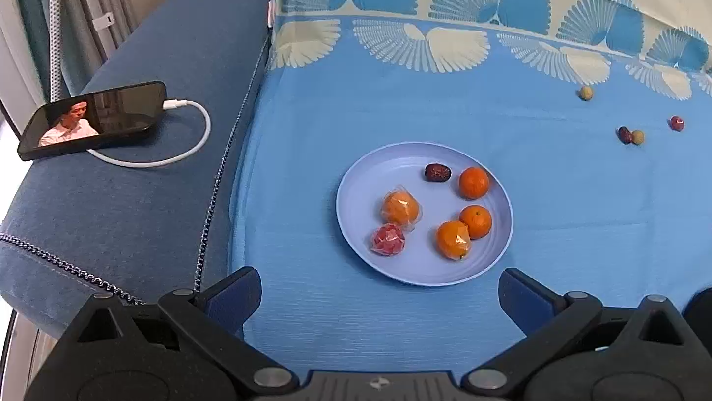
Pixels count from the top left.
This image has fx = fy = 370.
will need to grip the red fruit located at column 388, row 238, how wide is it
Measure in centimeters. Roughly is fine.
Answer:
3cm.
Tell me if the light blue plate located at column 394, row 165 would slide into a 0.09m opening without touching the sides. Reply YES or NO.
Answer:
NO.
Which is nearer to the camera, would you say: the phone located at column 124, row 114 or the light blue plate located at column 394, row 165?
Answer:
The phone.
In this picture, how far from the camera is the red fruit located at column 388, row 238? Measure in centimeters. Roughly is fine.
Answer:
37cm.
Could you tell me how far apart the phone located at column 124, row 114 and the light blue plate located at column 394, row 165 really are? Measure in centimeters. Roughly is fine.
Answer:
32cm.
